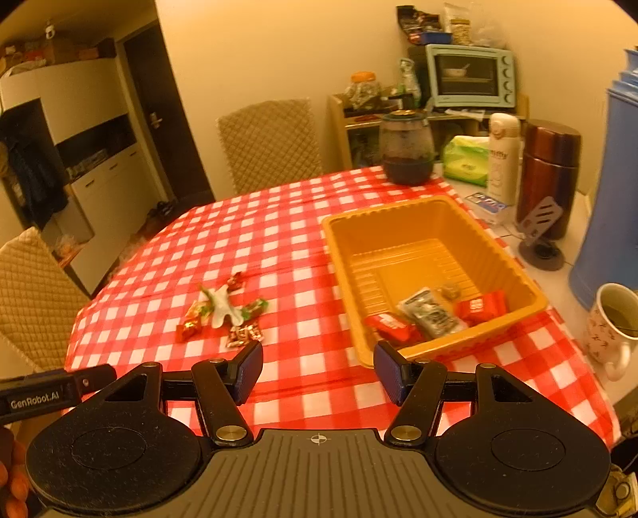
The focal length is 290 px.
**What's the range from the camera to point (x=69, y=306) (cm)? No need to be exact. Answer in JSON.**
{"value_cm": 84}

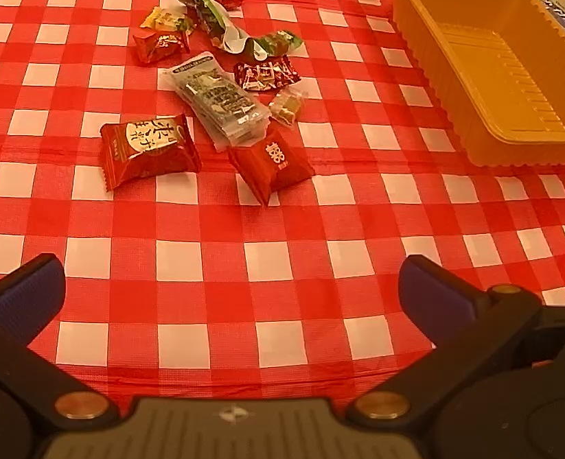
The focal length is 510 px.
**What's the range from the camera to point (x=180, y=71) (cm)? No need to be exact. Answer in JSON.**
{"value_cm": 37}

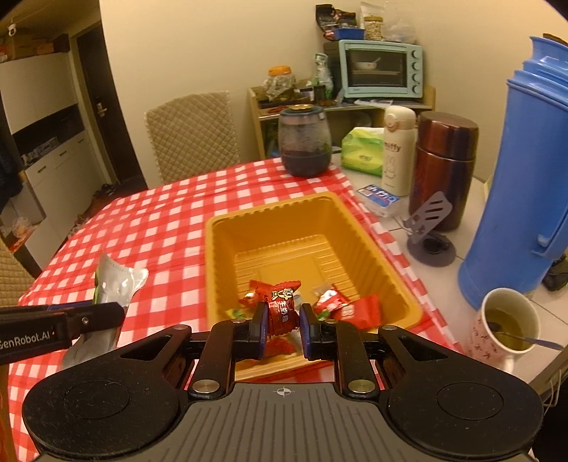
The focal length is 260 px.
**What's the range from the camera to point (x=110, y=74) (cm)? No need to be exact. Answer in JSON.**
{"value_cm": 207}

